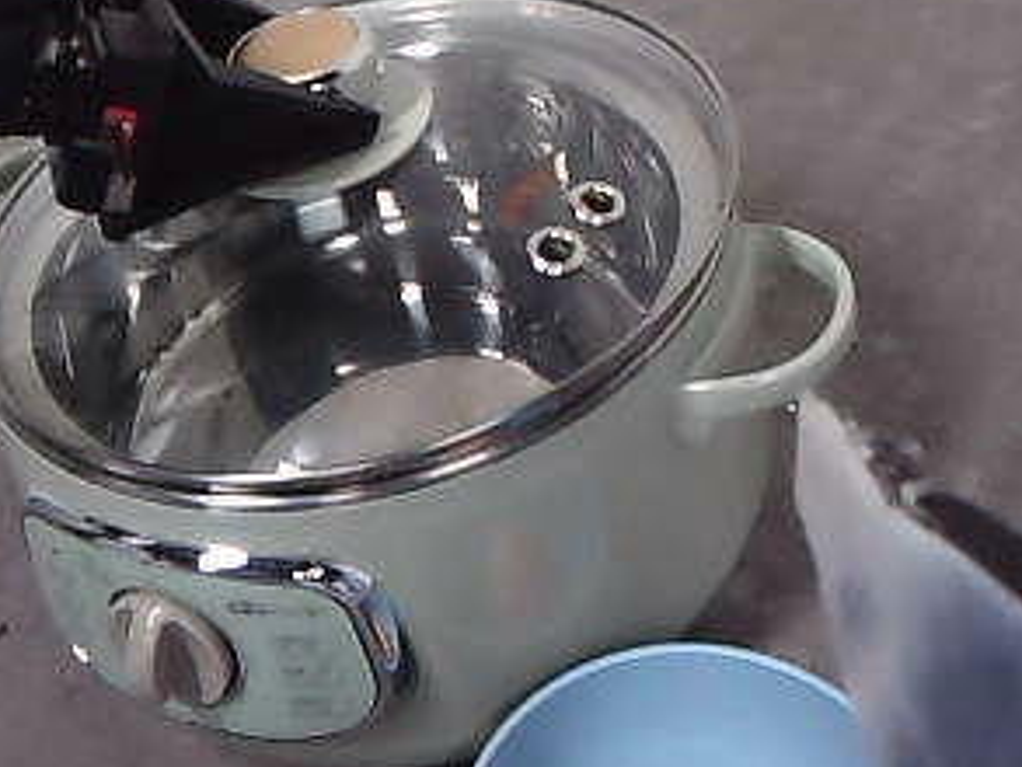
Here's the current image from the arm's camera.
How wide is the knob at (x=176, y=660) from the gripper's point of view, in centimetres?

roughly 3.1 centimetres

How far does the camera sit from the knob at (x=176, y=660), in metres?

Close to 0.422 metres.

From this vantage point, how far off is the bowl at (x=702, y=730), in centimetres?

Looks like 43.0 centimetres.

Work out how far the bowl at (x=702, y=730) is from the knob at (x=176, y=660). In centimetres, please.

Roughly 14.4 centimetres in a straight line.

